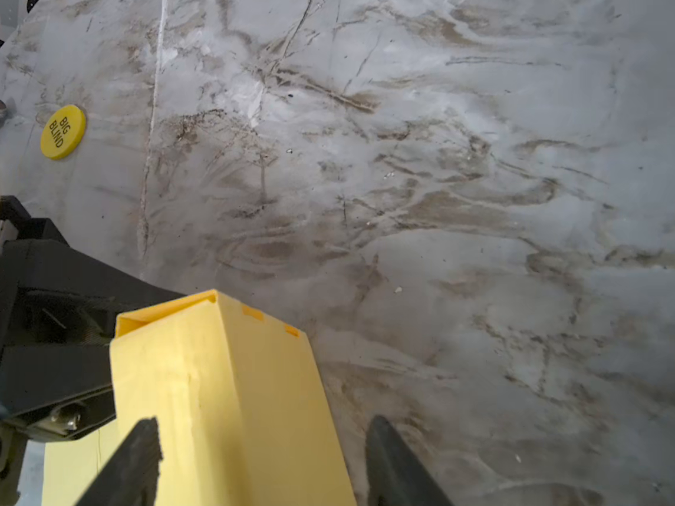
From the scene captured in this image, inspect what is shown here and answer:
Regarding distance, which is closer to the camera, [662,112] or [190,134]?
[662,112]

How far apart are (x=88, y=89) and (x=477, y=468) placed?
1.256ft

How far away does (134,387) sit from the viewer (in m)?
0.120

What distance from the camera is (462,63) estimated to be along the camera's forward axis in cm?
23.0

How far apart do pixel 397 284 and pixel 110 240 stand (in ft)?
0.666

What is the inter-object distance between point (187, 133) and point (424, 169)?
0.168 meters

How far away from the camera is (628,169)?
19.9 centimetres

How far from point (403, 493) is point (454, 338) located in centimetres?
12.8

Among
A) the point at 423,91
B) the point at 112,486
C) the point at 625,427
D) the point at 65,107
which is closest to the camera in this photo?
the point at 112,486

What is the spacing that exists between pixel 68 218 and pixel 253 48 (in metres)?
0.193

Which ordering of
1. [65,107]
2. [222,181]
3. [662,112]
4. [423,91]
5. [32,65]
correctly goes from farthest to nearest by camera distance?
1. [32,65]
2. [65,107]
3. [222,181]
4. [423,91]
5. [662,112]

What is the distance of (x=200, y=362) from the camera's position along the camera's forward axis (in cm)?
11.7

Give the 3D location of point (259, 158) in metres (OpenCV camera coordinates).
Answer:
(-0.052, -0.058, 0.250)

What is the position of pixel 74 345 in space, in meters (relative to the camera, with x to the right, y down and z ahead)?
(-0.090, 0.030, 0.125)

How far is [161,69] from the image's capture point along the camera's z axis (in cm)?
29.6

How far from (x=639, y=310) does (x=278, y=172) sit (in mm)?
177

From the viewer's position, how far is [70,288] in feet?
0.431

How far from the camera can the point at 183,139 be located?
27.1 cm

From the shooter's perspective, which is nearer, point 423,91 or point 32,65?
point 423,91

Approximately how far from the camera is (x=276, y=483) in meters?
0.121

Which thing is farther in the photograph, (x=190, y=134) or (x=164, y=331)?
(x=190, y=134)

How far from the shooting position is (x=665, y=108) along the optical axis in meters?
0.201

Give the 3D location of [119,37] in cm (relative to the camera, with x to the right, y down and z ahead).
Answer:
(-20.2, -18.8, 32.4)
